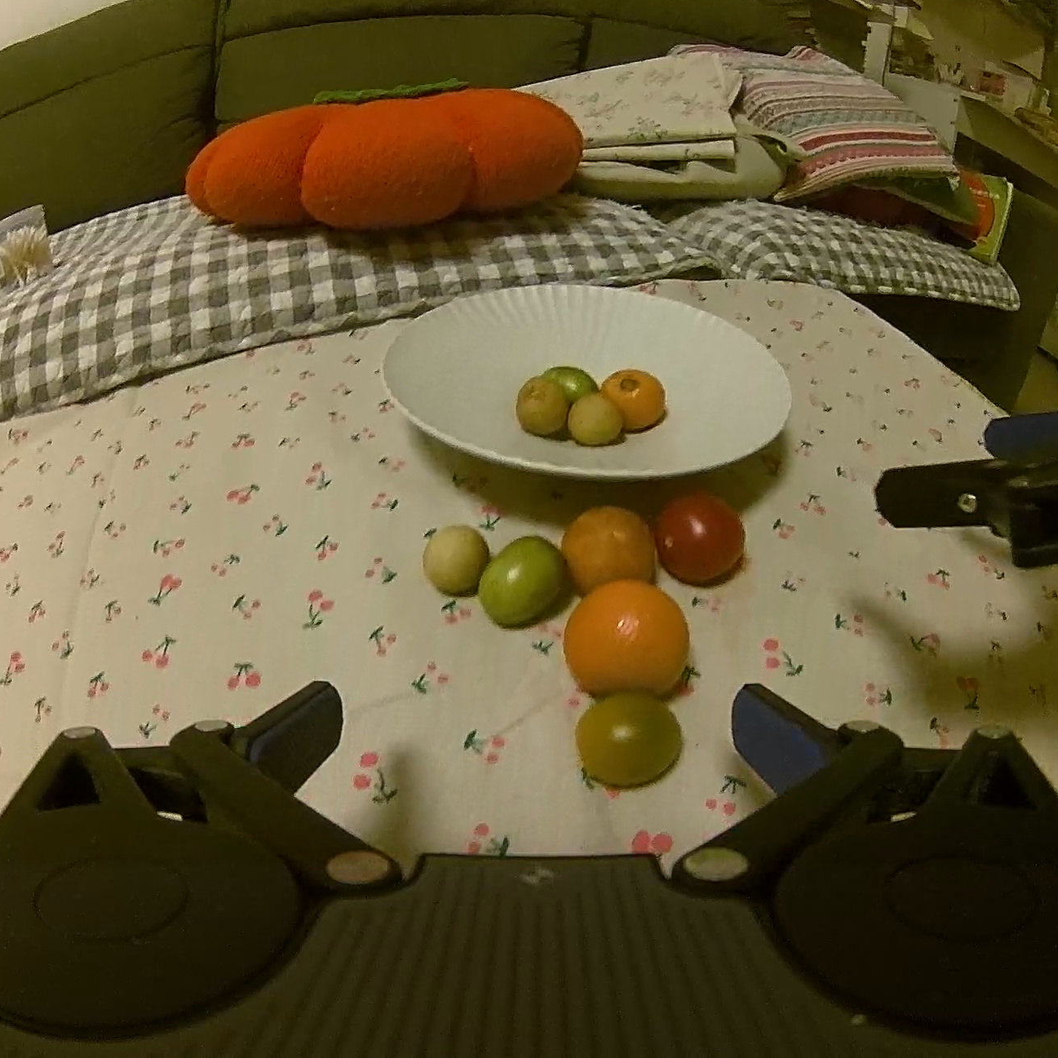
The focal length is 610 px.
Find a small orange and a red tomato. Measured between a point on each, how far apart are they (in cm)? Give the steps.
Small orange: at (634, 397), depth ~ 29.9 cm
Red tomato: at (697, 537), depth ~ 23.3 cm
Offset across the image ~ 7.3 cm
Depth offset = 29.9 - 23.3 = 6.6 cm
Total distance = sqrt(offset across the image**2 + depth offset**2) = sqrt(7.3**2 + 6.6**2) = 9.8 cm
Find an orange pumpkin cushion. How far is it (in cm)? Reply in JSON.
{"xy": [381, 157], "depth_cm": 35.5}
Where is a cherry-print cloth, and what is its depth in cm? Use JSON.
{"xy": [136, 568], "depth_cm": 23.7}
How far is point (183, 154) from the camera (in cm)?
64.0
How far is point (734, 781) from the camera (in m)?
0.177
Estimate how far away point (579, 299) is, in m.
0.371
